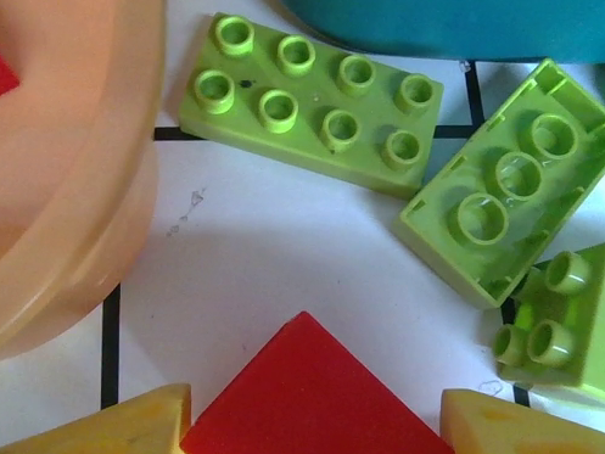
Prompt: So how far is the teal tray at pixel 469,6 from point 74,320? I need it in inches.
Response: Around 4.5in

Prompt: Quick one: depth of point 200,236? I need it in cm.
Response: Around 12.0cm

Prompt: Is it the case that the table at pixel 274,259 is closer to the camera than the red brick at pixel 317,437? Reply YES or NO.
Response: NO

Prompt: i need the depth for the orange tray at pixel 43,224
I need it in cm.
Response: Around 5.2cm

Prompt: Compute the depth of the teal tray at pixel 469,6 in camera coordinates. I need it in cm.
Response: Around 10.8cm

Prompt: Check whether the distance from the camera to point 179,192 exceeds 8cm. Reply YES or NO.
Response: YES

